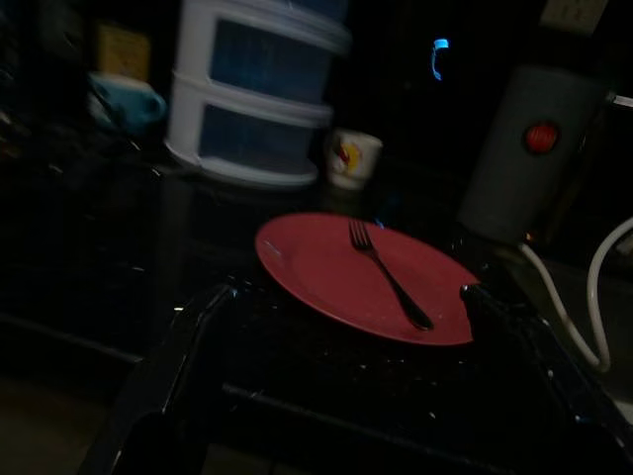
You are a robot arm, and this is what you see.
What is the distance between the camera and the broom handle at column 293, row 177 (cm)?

Can't see any broom handle.

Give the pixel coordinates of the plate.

column 317, row 261

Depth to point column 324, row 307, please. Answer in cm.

28.7

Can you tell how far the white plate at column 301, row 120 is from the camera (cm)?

Not visible.

